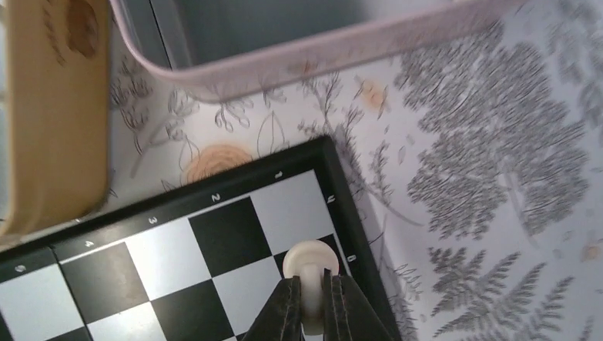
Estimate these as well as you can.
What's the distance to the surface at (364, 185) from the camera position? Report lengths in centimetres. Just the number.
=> 17.9
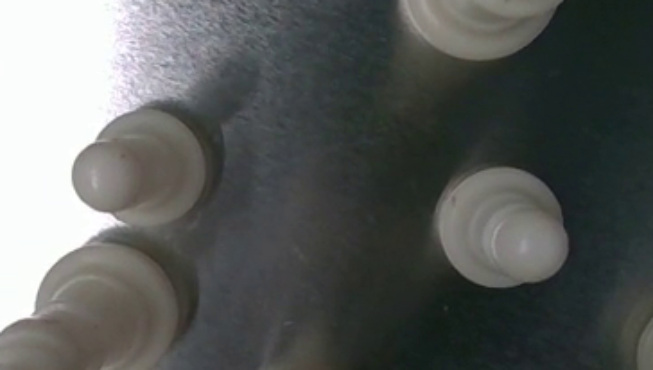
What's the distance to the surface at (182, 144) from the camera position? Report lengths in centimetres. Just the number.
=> 10.2
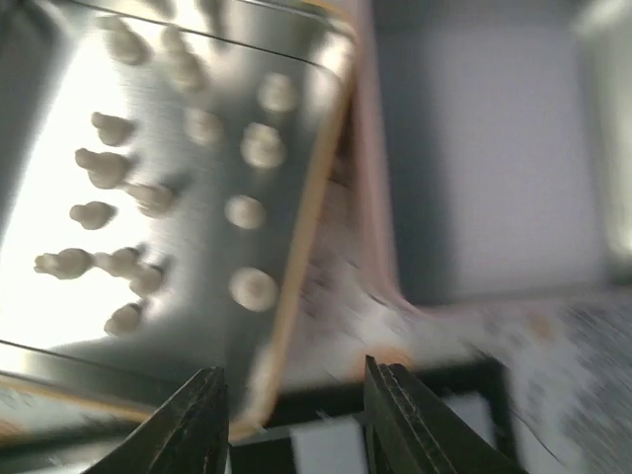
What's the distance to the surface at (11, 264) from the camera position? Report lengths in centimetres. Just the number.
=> 20.7
